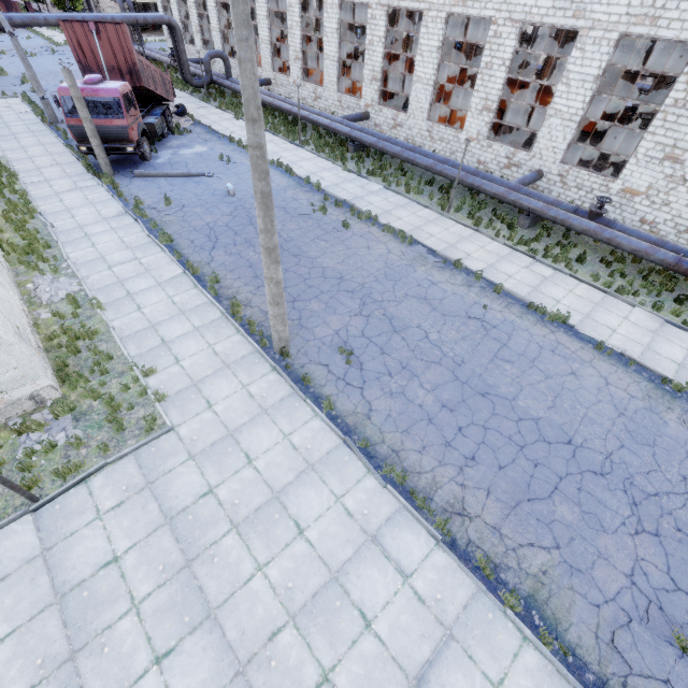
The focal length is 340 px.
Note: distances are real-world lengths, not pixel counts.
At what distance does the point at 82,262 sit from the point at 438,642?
16051 mm

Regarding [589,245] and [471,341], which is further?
[589,245]

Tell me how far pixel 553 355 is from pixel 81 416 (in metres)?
13.7

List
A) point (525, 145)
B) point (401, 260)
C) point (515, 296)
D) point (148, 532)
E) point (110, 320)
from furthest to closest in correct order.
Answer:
point (525, 145) → point (401, 260) → point (515, 296) → point (110, 320) → point (148, 532)

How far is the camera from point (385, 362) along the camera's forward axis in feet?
34.3

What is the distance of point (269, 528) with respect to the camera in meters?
7.20

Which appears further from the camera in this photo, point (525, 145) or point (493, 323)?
point (525, 145)

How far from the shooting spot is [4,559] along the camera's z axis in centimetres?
659

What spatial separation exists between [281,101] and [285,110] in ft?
3.73

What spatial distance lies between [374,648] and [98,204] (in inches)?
788

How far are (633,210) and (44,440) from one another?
24379 millimetres

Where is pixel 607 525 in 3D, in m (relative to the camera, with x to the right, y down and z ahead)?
(5.80, 3.98, 7.57)

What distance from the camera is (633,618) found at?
6.45m

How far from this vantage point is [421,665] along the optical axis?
5.86 m

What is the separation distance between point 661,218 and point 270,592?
71.2ft

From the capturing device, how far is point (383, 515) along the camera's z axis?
7.48m

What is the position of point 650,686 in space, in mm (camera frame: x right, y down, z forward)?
(5196, 5797, 5824)

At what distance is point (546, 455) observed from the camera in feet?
28.3

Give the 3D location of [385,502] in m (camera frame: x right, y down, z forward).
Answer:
(0.92, 3.53, 7.67)

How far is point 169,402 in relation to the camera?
9.16m

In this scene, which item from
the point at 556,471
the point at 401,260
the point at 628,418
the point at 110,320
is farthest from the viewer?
the point at 401,260

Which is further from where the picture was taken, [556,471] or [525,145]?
[525,145]

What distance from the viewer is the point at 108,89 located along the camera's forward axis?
16.8 meters
